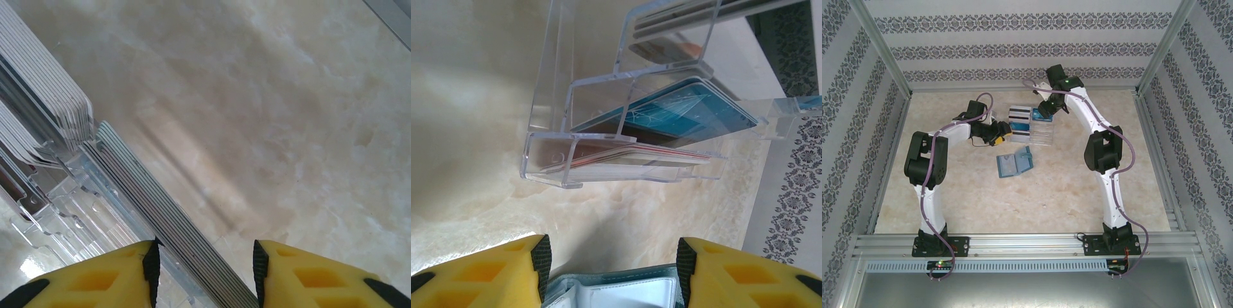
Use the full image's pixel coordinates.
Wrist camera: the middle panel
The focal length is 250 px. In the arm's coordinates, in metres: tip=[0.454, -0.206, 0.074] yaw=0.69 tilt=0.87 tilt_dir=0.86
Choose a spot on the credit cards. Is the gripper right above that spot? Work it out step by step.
Credit cards: at (681, 112)
Spot straight below the gripper: (531, 200)
Gap right in the picture ≈ 0.030 m
Gap up in the picture ≈ 0.048 m
Picture right, in the arm's axes = (cos(yaw), sin(yaw)) = (cos(0.69), sin(0.69)) = (0.771, 0.637)
Picture up, in the arm's axes = (-sin(yaw), cos(yaw)) = (-0.637, 0.771)
Move = gap right * picture right + gap up * picture up = 0.030 * (0.771, 0.637) + 0.048 * (-0.637, 0.771) = (-0.007, 0.056) m
Goal = tip + move = (0.454, -0.206) + (-0.007, 0.056) = (0.447, -0.150) m
Distance to move = sqrt((-0.007)^2 + 0.056^2) = 0.056 m
Lined up (within 0.02 m)? 0.056 >= 0.02, so no
